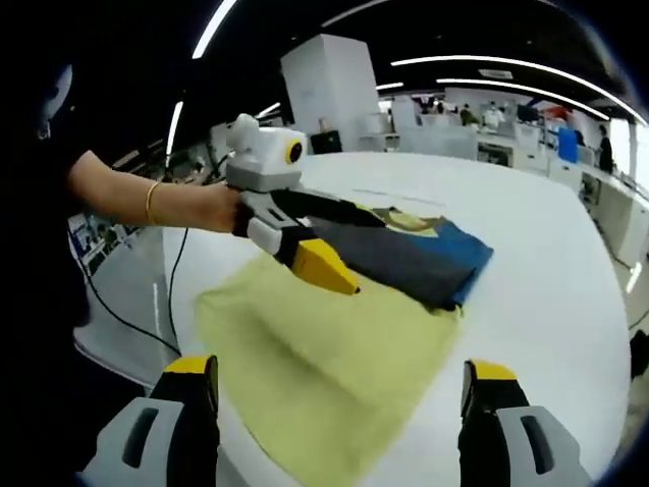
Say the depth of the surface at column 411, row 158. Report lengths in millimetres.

915 millimetres

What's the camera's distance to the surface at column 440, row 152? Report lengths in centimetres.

94.7 centimetres

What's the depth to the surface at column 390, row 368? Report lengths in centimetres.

17.1 centimetres

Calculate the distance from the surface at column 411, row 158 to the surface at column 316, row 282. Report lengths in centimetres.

97.5 centimetres

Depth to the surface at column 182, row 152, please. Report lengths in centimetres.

418.6 centimetres

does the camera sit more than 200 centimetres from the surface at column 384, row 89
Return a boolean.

true

